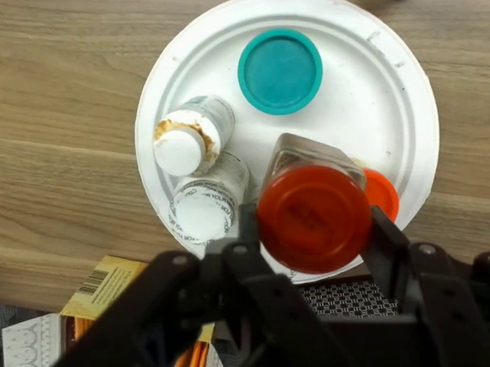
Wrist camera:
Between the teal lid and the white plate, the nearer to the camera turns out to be the teal lid.
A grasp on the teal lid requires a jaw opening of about 5.0 centimetres.
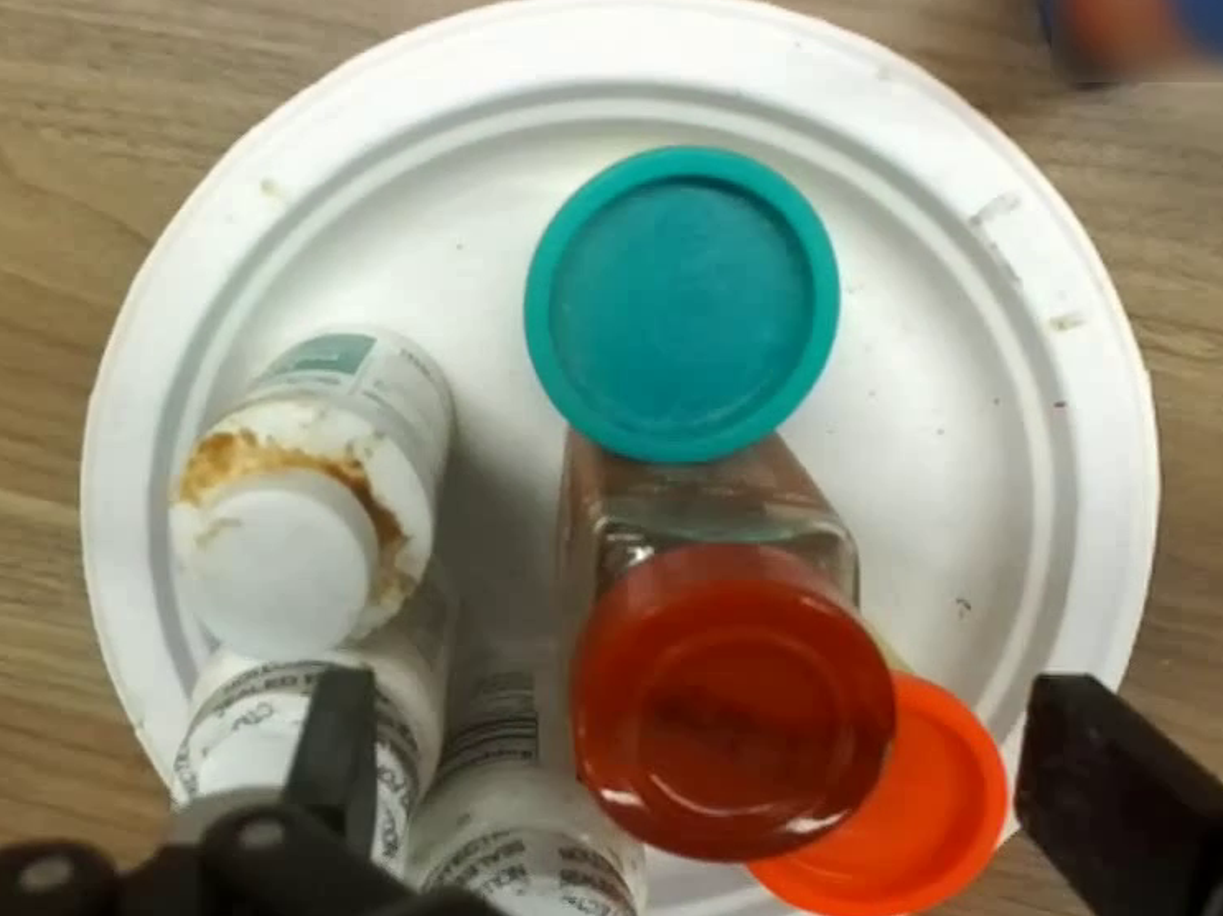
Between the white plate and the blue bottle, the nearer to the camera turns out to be the blue bottle.
